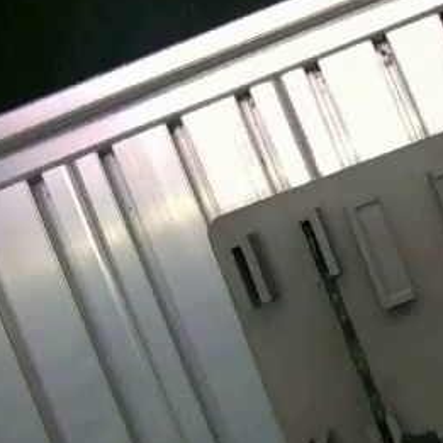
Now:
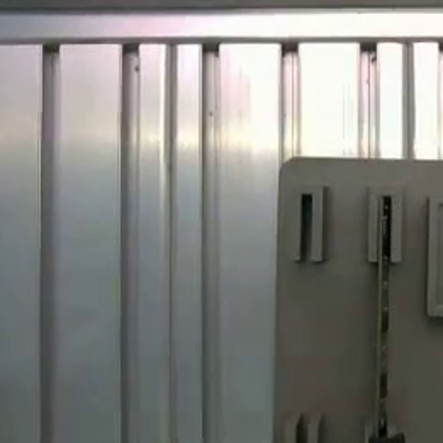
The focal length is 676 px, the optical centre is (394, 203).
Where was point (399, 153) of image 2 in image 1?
[307, 176]
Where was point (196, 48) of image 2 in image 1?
[92, 156]
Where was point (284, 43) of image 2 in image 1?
[167, 121]
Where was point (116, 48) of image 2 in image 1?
[22, 185]
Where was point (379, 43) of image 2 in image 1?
[250, 88]
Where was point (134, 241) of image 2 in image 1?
[107, 347]
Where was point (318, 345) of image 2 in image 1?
[301, 372]
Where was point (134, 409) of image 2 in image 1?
out of view
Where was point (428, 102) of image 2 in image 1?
[314, 122]
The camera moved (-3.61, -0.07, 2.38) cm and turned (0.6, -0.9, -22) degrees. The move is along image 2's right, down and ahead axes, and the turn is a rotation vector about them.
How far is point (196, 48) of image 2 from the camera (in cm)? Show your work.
Match in image 1: (92, 156)
Lens distortion: small
Without the rotation = (92, 156) rotated by (-0.6, 0.9, 22) degrees = (143, 56)
Disparity in x = 143 - 196 = -53 px
Pixels from centre = 143 - 394 = -251 px
Depth = (focal length * move right - pixels from centre * move ahead) / disparity = (676 * (-3.61) - (-251) * 2.38) / (-53) = (-2440.36 - (-597.38)) / (-53) = -1842.98 / (-53) = 34.8 cm
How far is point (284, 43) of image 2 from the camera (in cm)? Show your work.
Match in image 1: (167, 121)
Lens distortion: small
Without the rotation = (167, 121) rotated by (-0.6, 0.9, 22) degrees = (224, 52)
Disparity in x = 224 - 284 = -60 px
Pixels from centre = 224 - 394 = -170 px
Depth = (focal length * move right - pixels from centre * move ahead) / disparity = (676 * (-3.61) - (-170) * 2.38) / (-60) = (-2440.36 - (-404.6)) / (-60) = -2035.76 / (-60) = 33.9 cm
